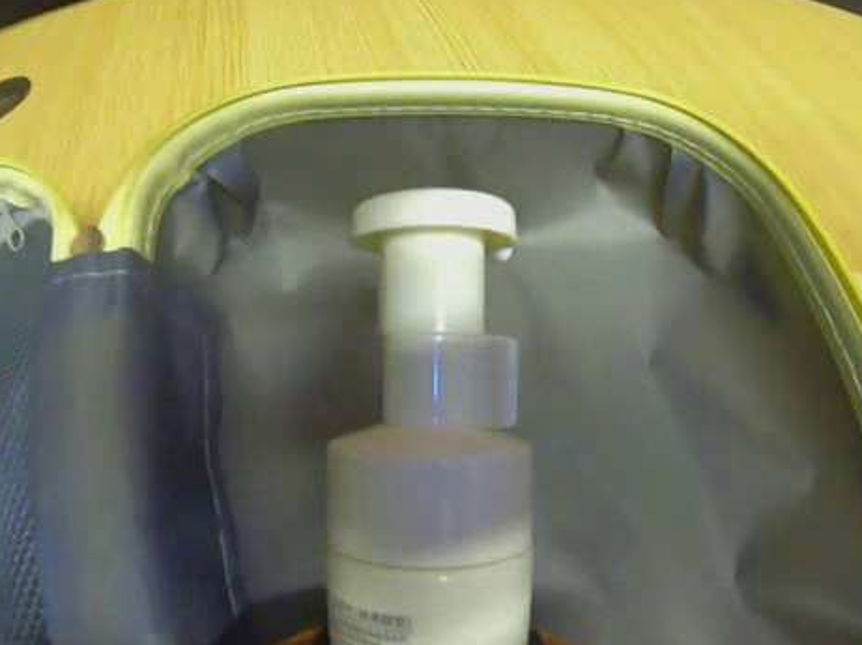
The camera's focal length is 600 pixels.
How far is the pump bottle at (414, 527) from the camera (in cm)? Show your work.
Real span ≈ 4.2 cm
Opposite edges: (328, 526), (532, 529)
Apparent span = √((532 − 328)² + (529 − 526)²) = 204 px
Depth = focal length × real span / apparent span = 600 × 4.2 / 204 = 12.4 cm
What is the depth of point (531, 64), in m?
0.28
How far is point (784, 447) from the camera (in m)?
0.19
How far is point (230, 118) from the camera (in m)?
0.18
